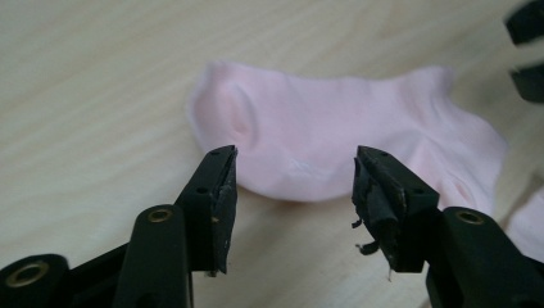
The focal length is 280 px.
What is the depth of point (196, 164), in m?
0.148
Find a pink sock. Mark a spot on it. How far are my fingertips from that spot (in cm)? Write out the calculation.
Where the fingertips would meet: pixel (295, 172), depth: about 11.4 cm
Pink sock: pixel (297, 122), depth: about 16.2 cm
Forward = object depth - fingertip depth = 16.2 - 11.4 = 4.8 cm
Right of the fingertips: about 0.5 cm
Down from the fingertips: about -2.6 cm
Straight-line distance = sqrt(forward^2 + right^2 + down^2) = sqrt(4.8^2 + 0.5^2 + (-2.6)^2) = 5.5 cm
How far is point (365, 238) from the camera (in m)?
0.140
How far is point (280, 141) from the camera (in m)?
0.156
